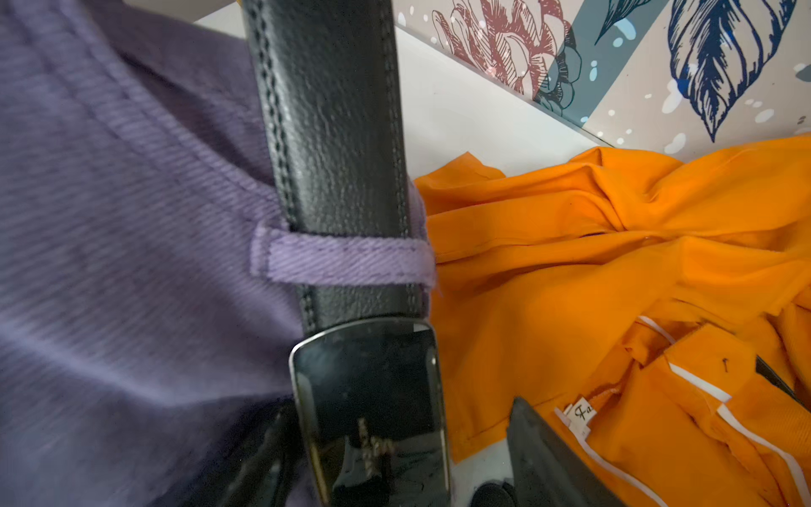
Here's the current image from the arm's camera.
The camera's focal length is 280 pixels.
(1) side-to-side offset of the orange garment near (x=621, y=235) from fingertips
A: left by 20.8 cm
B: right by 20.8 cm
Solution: B
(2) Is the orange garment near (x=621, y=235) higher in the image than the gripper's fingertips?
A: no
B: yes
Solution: B
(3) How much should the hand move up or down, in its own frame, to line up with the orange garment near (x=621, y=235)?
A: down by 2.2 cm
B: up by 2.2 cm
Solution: A
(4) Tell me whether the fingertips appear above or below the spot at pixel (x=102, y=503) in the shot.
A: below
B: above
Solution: B
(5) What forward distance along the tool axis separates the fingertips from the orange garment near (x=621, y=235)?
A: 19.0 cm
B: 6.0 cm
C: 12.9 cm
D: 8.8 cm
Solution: A
